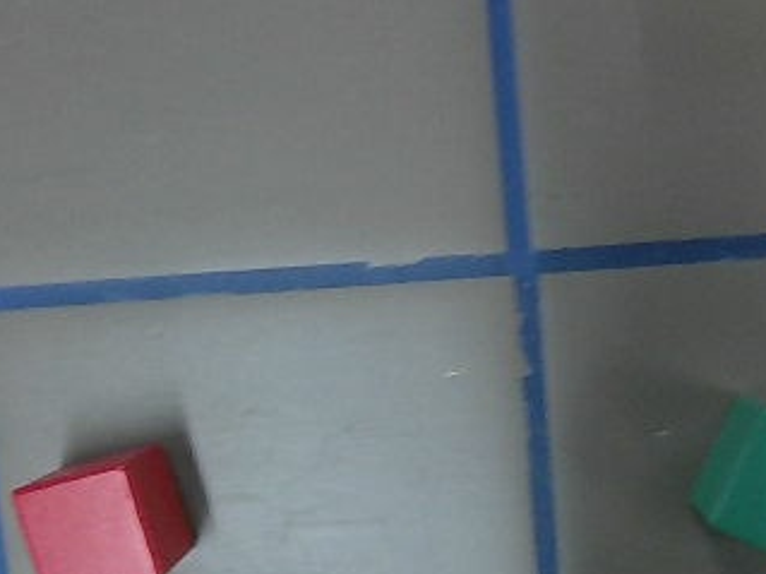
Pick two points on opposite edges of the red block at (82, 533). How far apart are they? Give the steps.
Actual size ≈ 6.4 cm
Opposite edges: (28, 551), (182, 502)
Size in the image = √((182 - 28)² + (551 - 502)²) = 162 px
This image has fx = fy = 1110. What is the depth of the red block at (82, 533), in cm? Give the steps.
Distance from the camera = focal length × actual size / size in the image = 1110 × 6.4 / 162 = 43.9 cm
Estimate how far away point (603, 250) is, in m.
0.449
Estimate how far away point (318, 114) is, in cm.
44.8
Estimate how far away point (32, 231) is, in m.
0.464
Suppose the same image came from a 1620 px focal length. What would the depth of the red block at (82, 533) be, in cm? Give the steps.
Distance from the camera = focal length × actual size / size in the image = 1620 × 6.4 / 162 = 64.0 cm
